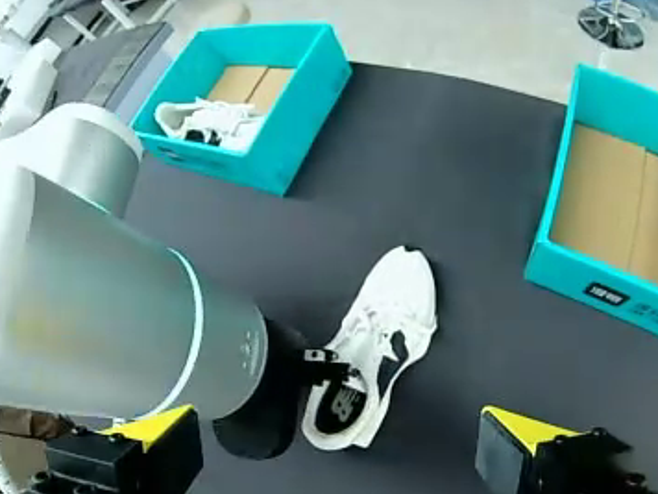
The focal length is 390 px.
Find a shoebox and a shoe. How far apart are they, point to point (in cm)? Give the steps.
Shoebox: pixel (261, 56), depth ≈ 76.4 cm
Shoe: pixel (389, 326), depth ≈ 47.7 cm
Difference across the image ≈ 60.1 cm
Depth difference = 76.4 - 47.7 = 28.7 cm
Total distance = √(difference across the image² + depth difference²) = √(60.1² + 28.7²) = 66.6 cm
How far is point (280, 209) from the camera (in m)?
0.669
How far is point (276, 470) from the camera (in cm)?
54.0
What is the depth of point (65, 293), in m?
0.111
